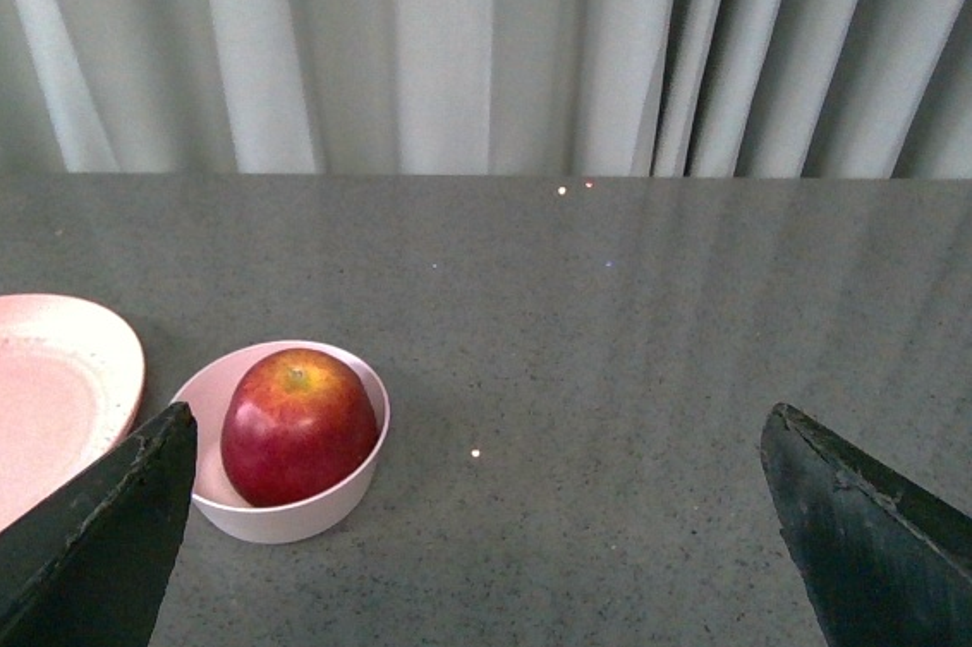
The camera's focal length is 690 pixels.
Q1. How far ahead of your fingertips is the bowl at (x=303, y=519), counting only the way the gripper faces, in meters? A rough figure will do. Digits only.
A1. 0.15

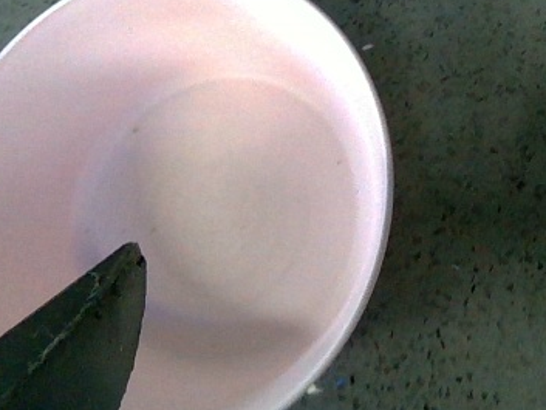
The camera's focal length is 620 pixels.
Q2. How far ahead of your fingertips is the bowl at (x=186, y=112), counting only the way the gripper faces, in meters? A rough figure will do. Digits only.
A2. 0.10

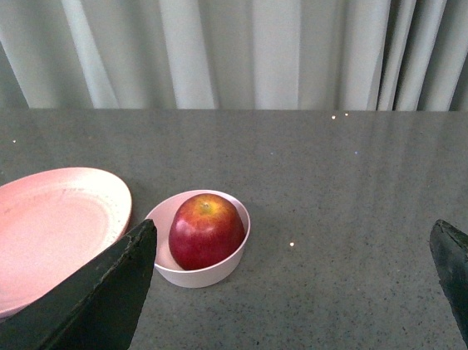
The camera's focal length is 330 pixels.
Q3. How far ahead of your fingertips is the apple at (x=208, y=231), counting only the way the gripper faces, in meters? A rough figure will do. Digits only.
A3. 0.18

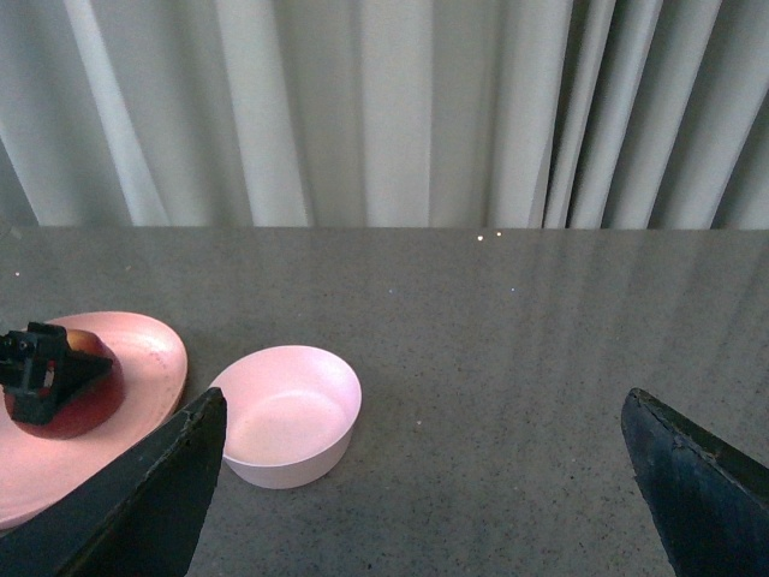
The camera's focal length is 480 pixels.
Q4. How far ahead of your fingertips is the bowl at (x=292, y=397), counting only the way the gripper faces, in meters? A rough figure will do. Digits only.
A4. 0.25

